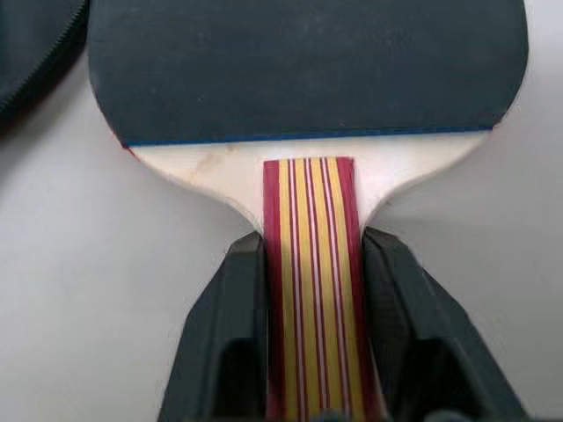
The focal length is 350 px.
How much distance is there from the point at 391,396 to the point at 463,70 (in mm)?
92

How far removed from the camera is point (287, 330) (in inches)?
3.03

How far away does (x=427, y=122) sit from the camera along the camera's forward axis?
10.1 cm

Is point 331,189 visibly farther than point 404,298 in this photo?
Yes

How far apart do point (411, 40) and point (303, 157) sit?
0.05m

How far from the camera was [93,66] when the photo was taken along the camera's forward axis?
0.11 meters

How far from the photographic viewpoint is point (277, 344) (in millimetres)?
77

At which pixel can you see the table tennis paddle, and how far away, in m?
[307,69], 0.103 m

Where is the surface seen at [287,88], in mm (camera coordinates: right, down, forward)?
(3, -36, 103)

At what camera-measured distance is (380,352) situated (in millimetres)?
69

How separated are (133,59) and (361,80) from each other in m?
0.07

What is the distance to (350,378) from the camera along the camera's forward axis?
7.4cm

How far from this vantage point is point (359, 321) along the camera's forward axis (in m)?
0.08

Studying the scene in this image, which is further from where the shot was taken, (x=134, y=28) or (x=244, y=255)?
(x=134, y=28)

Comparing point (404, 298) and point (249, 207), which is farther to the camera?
point (249, 207)

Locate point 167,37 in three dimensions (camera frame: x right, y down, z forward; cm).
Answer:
(-3.4, -5.4, 10.7)

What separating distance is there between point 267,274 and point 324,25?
0.08 metres

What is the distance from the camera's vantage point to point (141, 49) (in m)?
0.11
